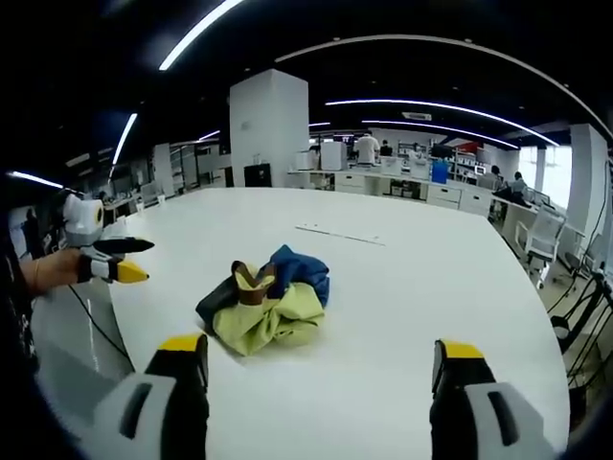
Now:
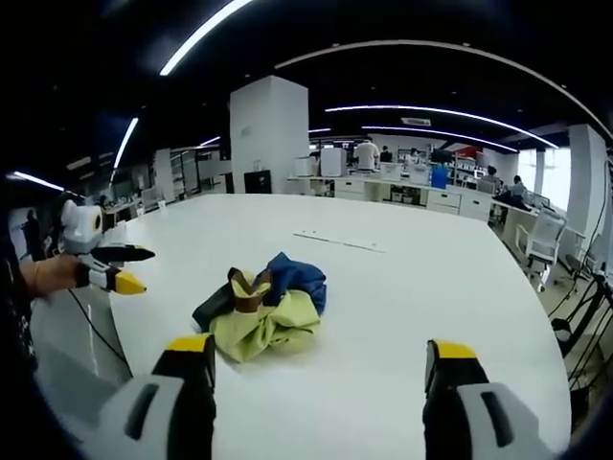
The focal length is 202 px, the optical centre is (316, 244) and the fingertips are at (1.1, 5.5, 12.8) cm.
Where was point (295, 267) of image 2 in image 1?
[298, 260]
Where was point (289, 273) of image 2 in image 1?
[292, 266]
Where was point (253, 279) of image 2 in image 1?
[256, 272]
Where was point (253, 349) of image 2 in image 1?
[257, 342]
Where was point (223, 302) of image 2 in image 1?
[227, 295]
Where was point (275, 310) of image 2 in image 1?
[279, 303]
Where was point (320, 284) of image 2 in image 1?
[323, 276]
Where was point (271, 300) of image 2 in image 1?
[275, 293]
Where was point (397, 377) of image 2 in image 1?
[402, 372]
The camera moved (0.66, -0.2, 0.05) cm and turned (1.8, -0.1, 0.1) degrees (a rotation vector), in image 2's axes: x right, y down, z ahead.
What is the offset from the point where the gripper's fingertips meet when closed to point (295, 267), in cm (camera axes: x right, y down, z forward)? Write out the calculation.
Same point in image 1: (298, 260)
Lens distortion: small
Without the rotation = (298, 260) rotated by (-1.8, 0.1, -0.1) degrees = (298, 266)
Disparity in x = 298 - 295 = 3 px, too small to triangulate
Depth: about 33.1 cm
Right of the camera: about -3.6 cm
Down from the camera: about 3.8 cm
From the fingertips = (right, down, depth) - fingertips = (-3.6, 3.8, 33.1) - (1.1, 5.5, 12.8) = (-4.7, -1.7, 20.3) cm
Would closing now pinch that exact spot? no
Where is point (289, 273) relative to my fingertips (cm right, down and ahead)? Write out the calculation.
Same point in image 1: (292, 266)
Lens distortion: small
Without the rotation = (292, 266) rotated by (-1.8, 0.1, -0.1) degrees = (292, 272)
Disparity in x = 292 - 289 = 3 px, too small to triangulate
Depth: about 31.7 cm
Right of the camera = (x - centre x) * depth / focal length = (289 - 316) * 31.7 / 202 = -4.2 cm
Down from the camera = (y - centre y) * depth / focal length = (273 - 244) * 31.7 / 202 = 4.6 cm
From the fingertips = (right, down, depth) - fingertips = (-4.2, 4.6, 31.7) - (1.1, 5.5, 12.8) = (-5.3, -0.9, 18.9) cm
Would closing now pinch that exact spot? no
